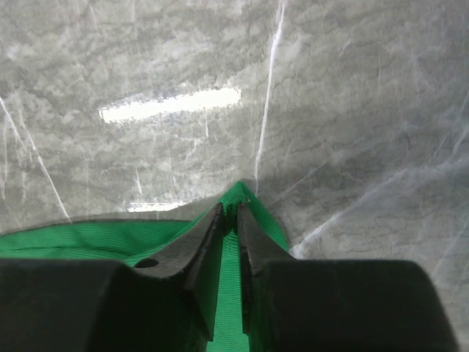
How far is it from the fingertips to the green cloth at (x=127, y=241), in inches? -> 3.4in
